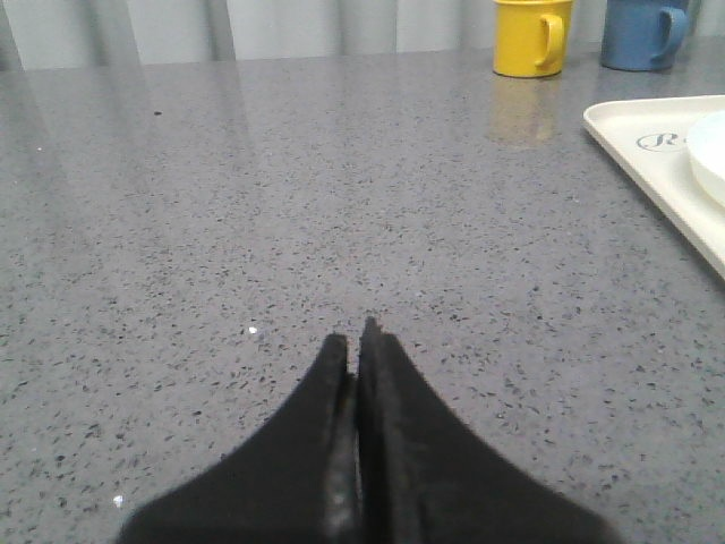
Estimate the distance from the camera to the point at column 7, row 270.
A) 40.0 centimeters
B) 27.6 centimeters
Answer:
B)
Where along the depth axis is the point at column 520, row 206, counting from the camera?
A) 15.7 centimeters
B) 30.2 centimeters
Answer:
B)
between the point at column 239, row 465 and the point at column 415, row 62 which is further from camera
A) the point at column 415, row 62
B) the point at column 239, row 465
Answer:
A)
What distance separates the point at column 415, row 62 from the point at column 418, row 462?
A) 60.8 centimeters
B) 31.7 centimeters
Answer:
A)
Which of the point at column 418, row 462 and the point at column 274, row 226 is at the front, depth-wise?
A) the point at column 418, row 462
B) the point at column 274, row 226
Answer:
A)
